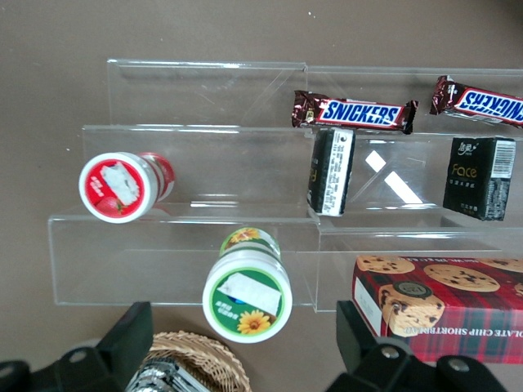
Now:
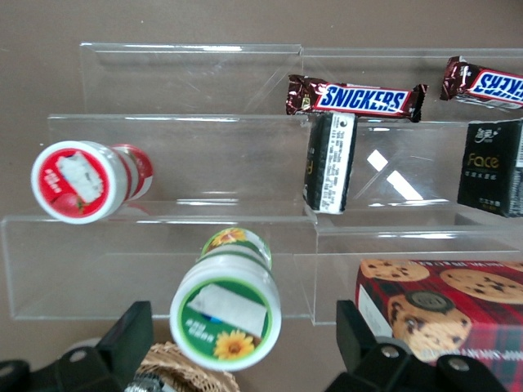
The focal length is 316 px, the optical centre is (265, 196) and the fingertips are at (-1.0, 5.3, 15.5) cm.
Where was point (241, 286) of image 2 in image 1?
[261, 275]
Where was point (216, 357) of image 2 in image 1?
[239, 332]
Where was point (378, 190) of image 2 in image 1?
[373, 194]
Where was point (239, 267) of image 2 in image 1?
[259, 259]
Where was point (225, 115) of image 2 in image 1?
[239, 127]
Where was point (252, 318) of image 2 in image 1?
[269, 300]
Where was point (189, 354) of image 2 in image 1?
[218, 329]
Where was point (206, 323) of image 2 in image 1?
[232, 304]
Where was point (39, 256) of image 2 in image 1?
[78, 250]
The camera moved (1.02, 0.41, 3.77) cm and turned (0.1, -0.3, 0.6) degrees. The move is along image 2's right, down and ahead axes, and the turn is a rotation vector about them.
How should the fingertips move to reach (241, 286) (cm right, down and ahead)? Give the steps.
Same point in image 1: (261, 275)
Lens distortion: small
Without the rotation = (261, 275) rotated by (-0.1, 0.3, -0.6) degrees = (263, 276)
Shift in x = 263 - 241 = 22 px
Pixels from centre = 263 - 265 = -2 px
Depth = (focal length * move right - pixels from centre * move ahead) / shift = (316 * 1.02 - (-2) * 3.77) / 22 = (322.32 - (-7.54)) / 22 = 329.86 / 22 = 15.0 cm
Right of the camera = (x - centre x) * depth / focal length = (241 - 265) * 15.0 / 316 = -1.1 cm
Down from the camera = (y - centre y) * depth / focal length = (286 - 196) * 15.0 / 316 = 4.3 cm
Offset = (right, down, depth) - fingertips = (-1.1, 4.3, 15.0) - (-1.0, 5.3, 15.5) = (-0.1, -1.0, -0.5) cm
If I closed now, would that point be between the fingertips? maybe
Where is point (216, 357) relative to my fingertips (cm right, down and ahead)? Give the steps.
Same point in image 1: (239, 332)
Lens distortion: small
Without the rotation = (239, 332) rotated by (-0.1, 0.3, -0.6) degrees = (242, 333)
Shift in x = 242 - 216 = 26 px
Pixels from centre = 242 - 265 = -23 px
Depth = (focal length * move right - pixels from centre * move ahead) / shift = (316 * 1.02 - (-23) * 3.77) / 26 = (322.32 - (-86.71)) / 26 = 409.03 / 26 = 15.7 cm
Right of the camera = (x - centre x) * depth / focal length = (216 - 265) * 15.7 / 316 = -2.4 cm
Down from the camera = (y - centre y) * depth / focal length = (357 - 196) * 15.7 / 316 = 8.0 cm
Offset = (right, down, depth) - fingertips = (-2.4, 8.0, 15.7) - (-1.0, 5.3, 15.5) = (-1.4, 2.7, 0.2) cm
If I closed now, would that point be between the fingertips? no
